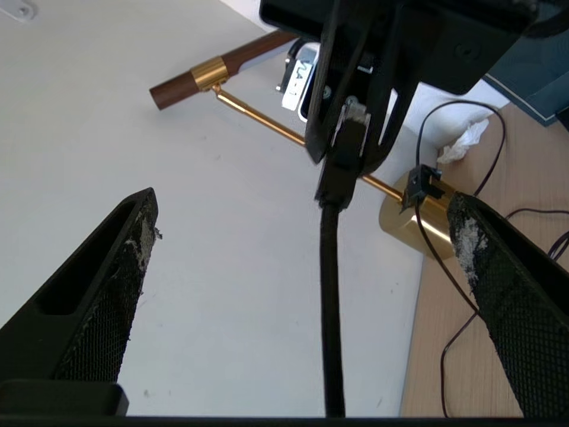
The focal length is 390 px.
Operator: depth of the spot at pixel (491,45)
Robot: 17.7 cm
Operator: Which is the far one, the spot at pixel (467,401) or the spot at pixel (457,204)?
Robot: the spot at pixel (467,401)
Operator: What depth would a depth sensor at the camera report for the spot at pixel (157,112)?
Robot: 57.6 cm
